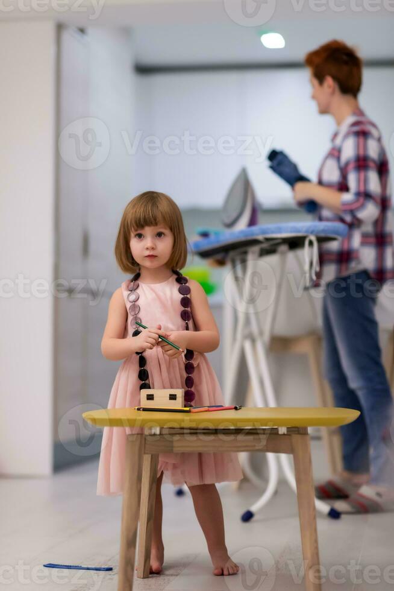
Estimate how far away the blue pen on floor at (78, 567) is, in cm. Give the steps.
Endpoints: (43, 565), (113, 569)
Physical span ≈ 16.1 cm
Span in pixels = √((113 − 43)² + (569 − 565)²) = 70 px
Focal length ≈ 1790 px
Depth = focal length × physical span ÷ span in pixels = 1790 × 16.1 ÷ 70 = 411.7 cm
